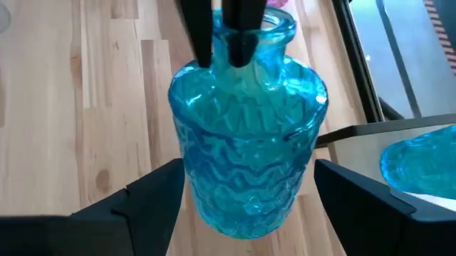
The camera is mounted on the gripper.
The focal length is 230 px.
Aim at the blue vase at (x=249, y=109) image vertical direction - up
